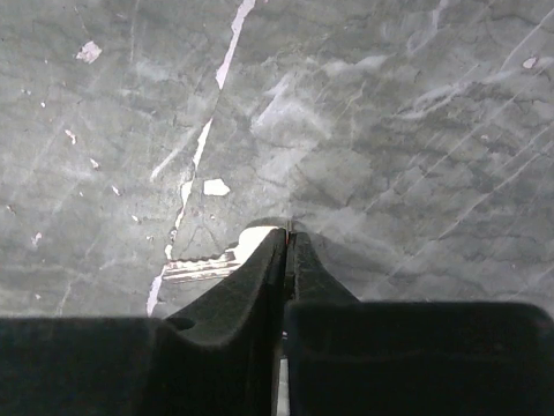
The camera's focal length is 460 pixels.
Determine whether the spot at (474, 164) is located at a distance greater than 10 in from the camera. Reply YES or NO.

NO

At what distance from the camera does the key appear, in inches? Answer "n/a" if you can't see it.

about 6.6 in

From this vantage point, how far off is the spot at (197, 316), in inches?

about 3.2 in

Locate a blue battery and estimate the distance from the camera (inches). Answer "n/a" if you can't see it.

n/a

